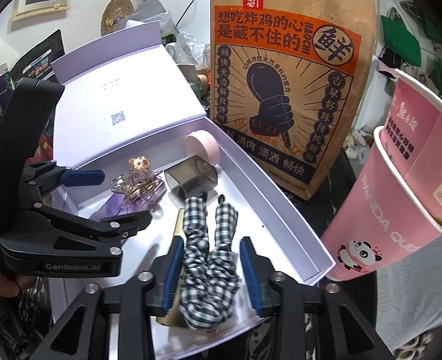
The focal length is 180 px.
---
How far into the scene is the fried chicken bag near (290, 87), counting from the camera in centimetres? 14.2 cm
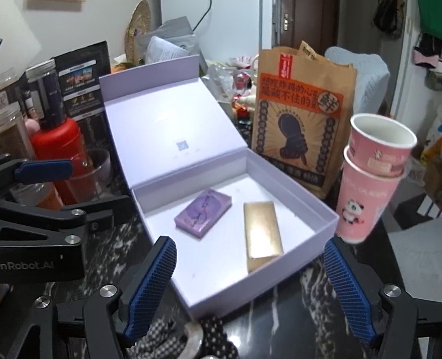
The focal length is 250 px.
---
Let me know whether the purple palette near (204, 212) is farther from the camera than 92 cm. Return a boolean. False
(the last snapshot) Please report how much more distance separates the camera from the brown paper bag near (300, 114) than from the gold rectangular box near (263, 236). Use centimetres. 5.3 cm
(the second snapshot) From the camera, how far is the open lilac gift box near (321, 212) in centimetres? 32.4 cm
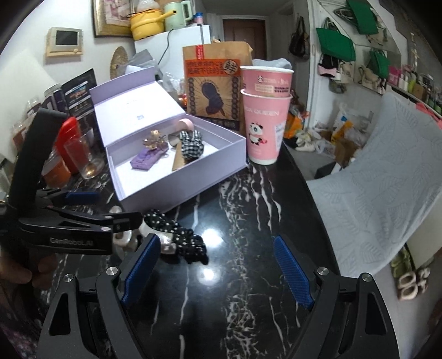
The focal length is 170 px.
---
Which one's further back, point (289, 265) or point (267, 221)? Point (267, 221)
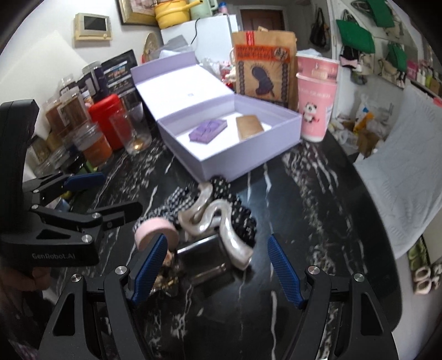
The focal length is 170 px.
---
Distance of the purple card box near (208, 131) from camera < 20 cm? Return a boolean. False
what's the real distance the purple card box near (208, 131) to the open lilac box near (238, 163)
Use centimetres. 14.2 cm
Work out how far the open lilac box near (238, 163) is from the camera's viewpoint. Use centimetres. 24.6 cm
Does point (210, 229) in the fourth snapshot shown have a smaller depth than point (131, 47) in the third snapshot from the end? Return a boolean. True
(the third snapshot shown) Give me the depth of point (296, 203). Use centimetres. 23.6 cm
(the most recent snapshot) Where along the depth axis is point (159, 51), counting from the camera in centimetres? 53.7 cm
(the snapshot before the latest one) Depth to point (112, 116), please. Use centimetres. 36.1 cm
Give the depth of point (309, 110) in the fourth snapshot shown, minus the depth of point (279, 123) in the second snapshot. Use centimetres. -12.6 cm
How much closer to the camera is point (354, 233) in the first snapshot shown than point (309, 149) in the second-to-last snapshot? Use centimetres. 150.0 cm
